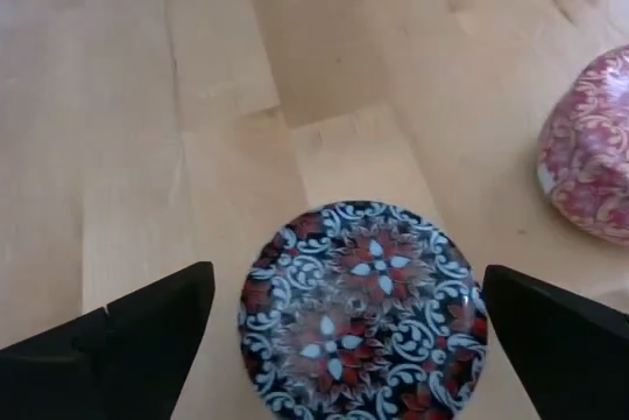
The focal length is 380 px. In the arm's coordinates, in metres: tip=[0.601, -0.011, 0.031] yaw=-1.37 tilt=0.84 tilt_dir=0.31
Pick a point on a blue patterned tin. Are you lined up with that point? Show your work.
Blue patterned tin: pixel (361, 309)
Spot straight below the gripper: (347, 279)
Gap right in the picture ≈ 0.003 m
Gap up in the picture ≈ -0.013 m
Picture right, in the arm's axes = (cos(yaw), sin(yaw)) = (cos(-1.37), sin(-1.37)) = (0.199, -0.980)
Picture up, in the arm's axes = (-sin(yaw), cos(yaw)) = (0.980, 0.199)
Move = gap right × picture right + gap up × picture up = 0.003 × (0.199, -0.980) + (-0.013) × (0.980, 0.199) = (-0.012, -0.006) m
New position = tip + move = (0.601, -0.011) + (-0.012, -0.006) = (0.589, -0.017) m
Length of the move = √((-0.012)² + (-0.006)²) = 0.013 m
Lined up (within 0.02 m)? 0.013 < 0.02, so yes
